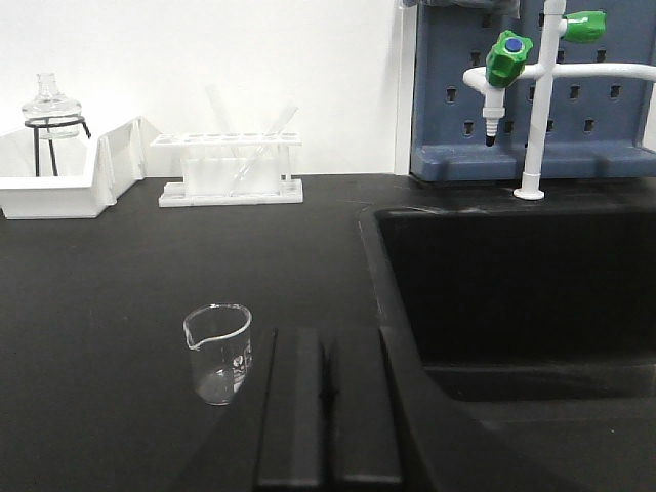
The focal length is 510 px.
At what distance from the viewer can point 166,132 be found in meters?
0.898

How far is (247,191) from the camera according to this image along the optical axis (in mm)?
819

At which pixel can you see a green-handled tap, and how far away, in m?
[508, 56], 0.533 m

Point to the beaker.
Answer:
(218, 354)

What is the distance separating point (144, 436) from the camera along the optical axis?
351 millimetres

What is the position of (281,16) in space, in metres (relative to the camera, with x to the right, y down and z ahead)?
(-0.075, -0.348, 0.830)

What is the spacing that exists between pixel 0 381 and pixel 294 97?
62.0cm

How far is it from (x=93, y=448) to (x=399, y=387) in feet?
1.067

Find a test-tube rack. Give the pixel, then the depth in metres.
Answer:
(231,170), 0.793 metres

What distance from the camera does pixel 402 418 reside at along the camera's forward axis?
0.087 metres

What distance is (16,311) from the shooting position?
1.699ft

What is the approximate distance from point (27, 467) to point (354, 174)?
690 mm

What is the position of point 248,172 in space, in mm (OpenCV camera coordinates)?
(-125, -91, 803)

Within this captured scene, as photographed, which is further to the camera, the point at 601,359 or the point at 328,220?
the point at 601,359

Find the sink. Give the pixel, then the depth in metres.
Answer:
(513, 288), 0.789 metres

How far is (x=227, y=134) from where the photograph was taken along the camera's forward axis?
81.2cm

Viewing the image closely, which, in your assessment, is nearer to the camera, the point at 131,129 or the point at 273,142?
the point at 273,142

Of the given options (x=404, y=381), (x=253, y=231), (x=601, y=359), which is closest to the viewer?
(x=404, y=381)

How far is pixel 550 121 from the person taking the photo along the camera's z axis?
0.891 m

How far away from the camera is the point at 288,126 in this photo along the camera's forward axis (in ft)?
2.960

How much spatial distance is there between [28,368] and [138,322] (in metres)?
0.097
